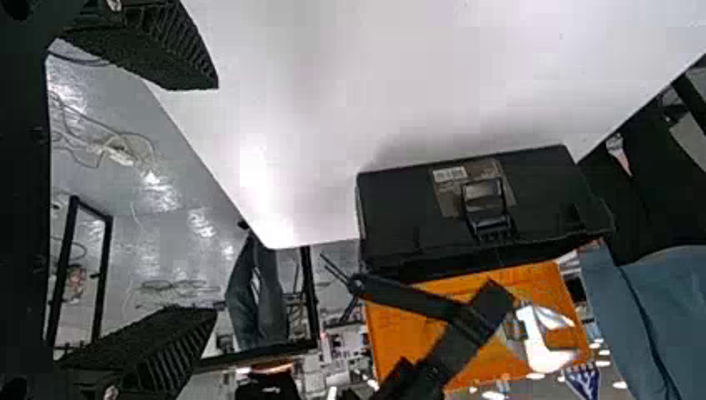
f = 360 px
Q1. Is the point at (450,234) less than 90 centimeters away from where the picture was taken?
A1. Yes

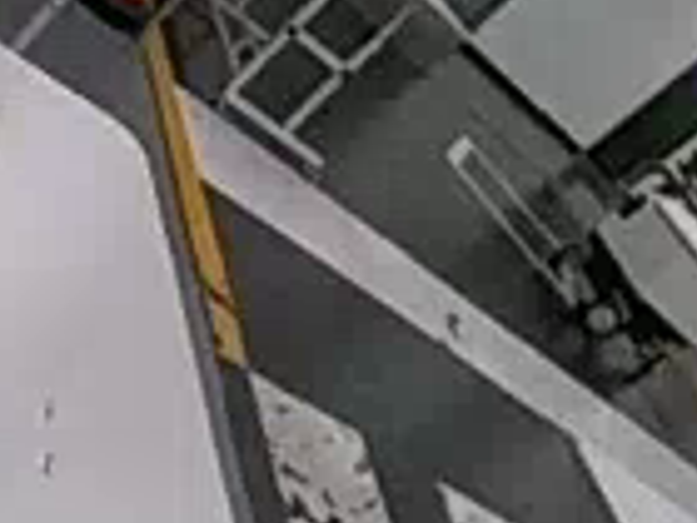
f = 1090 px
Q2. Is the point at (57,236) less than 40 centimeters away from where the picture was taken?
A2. No

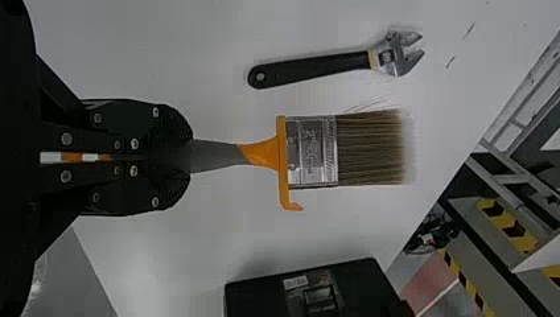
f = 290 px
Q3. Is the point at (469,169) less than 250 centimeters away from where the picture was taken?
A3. Yes

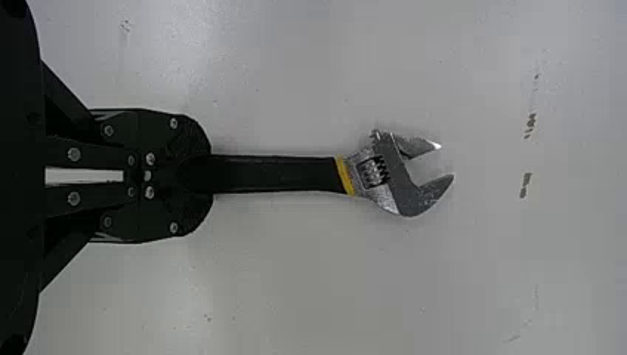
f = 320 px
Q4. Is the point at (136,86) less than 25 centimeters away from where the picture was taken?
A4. Yes

